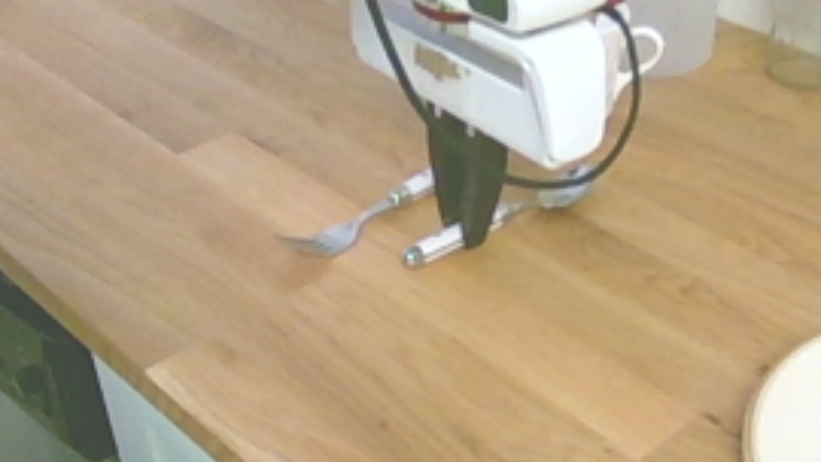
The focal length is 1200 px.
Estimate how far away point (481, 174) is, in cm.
72.9
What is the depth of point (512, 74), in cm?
65.5
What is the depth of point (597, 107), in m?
0.653
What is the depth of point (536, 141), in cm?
65.7
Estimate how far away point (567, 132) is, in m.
0.646
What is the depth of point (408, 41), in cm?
71.7
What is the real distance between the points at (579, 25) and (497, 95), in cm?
6.3
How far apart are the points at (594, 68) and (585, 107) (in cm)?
2.1
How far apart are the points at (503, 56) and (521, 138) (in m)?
0.046
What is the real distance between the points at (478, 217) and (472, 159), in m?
0.043
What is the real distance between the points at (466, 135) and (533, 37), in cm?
11.1
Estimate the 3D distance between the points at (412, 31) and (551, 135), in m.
0.129
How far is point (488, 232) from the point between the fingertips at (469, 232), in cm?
1.6
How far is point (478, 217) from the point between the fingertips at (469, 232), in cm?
3.0
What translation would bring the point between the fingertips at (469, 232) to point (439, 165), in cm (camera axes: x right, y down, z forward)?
-1.9, -4.1, -2.4
